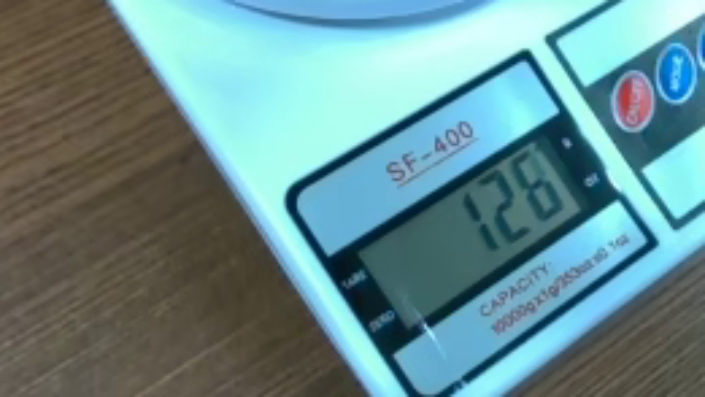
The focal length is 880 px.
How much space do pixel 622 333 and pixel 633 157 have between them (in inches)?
1.71

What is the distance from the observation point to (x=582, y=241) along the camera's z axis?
19.6 cm

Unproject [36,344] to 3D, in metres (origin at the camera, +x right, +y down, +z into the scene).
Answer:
(-0.067, 0.032, 0.204)

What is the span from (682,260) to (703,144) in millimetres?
30

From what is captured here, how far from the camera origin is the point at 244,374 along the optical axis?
20.3cm

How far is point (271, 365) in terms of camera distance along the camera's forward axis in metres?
0.204

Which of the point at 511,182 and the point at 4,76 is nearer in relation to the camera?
the point at 511,182

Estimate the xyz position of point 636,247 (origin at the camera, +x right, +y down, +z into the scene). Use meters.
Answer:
(0.066, 0.011, 0.197)

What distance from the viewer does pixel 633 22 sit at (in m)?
0.210

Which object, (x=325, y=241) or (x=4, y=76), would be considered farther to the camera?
(x=4, y=76)

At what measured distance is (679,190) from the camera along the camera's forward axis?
20.2cm

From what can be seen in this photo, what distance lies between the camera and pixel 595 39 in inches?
8.18

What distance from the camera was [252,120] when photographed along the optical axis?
0.197 m

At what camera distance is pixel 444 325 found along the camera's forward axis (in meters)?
0.189

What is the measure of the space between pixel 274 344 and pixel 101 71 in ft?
0.261

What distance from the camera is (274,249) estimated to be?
0.193 metres

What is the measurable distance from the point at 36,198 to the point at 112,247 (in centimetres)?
2.1

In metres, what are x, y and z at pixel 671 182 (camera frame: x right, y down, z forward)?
(0.077, -0.004, 0.202)

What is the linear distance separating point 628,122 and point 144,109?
0.117m

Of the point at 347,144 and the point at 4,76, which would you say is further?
the point at 4,76

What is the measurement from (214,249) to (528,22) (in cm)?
9.1
